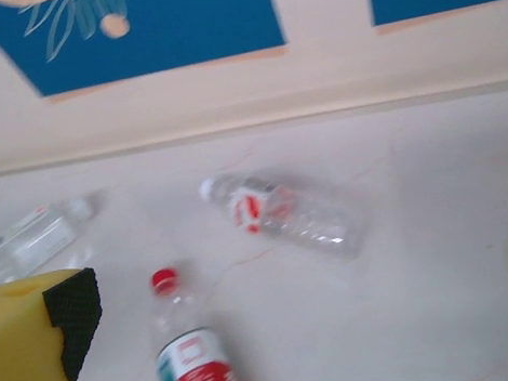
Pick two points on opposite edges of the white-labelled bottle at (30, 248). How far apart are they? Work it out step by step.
True size ≈ 7.1 cm
Endpoints: (14, 224), (42, 265)
Size in the image = √((42 − 14)² + (265 − 224)²) = 50 px
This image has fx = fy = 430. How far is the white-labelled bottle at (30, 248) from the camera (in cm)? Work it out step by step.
Distance = focal length × true size / size in the image = 430 × 7.1 / 50 = 61.1 cm
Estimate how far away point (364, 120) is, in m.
0.65
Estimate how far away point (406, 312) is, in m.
0.44
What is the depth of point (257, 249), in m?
0.54
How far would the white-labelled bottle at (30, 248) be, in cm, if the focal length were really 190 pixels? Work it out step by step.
Distance = focal length × true size / size in the image = 190 × 7.1 / 50 = 27.0 cm
